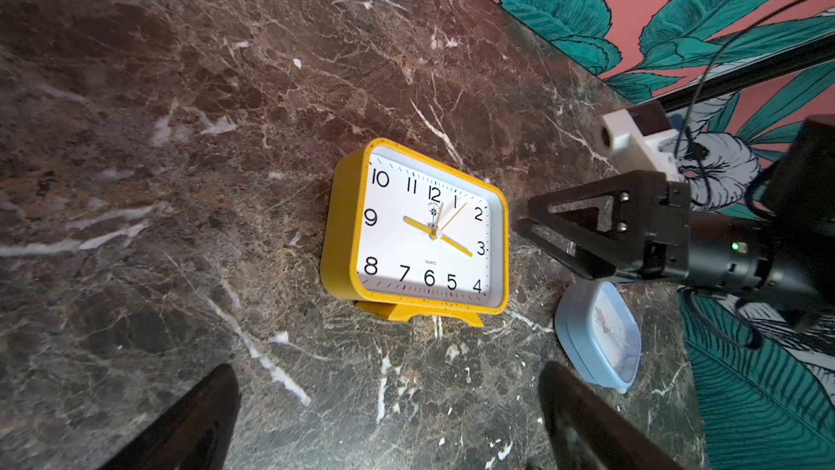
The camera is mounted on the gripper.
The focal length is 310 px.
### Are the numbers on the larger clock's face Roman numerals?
No, they're ordinary digits like 10, 11 and 12.

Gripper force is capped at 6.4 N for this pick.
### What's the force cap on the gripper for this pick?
6.4 N

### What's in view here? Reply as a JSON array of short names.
["yellow alarm clock", "light blue clock", "black robot gripper", "marble-patterned surface", "leaf-patterned wallpaper", "black cable"]

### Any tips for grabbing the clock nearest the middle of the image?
Grip the case sides gently, avoid the face

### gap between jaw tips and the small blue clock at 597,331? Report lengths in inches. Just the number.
13.1

